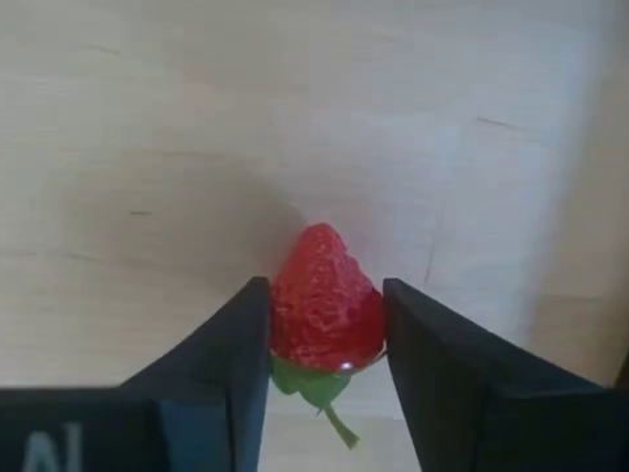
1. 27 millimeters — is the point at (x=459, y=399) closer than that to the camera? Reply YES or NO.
NO
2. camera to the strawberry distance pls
~99 millimeters
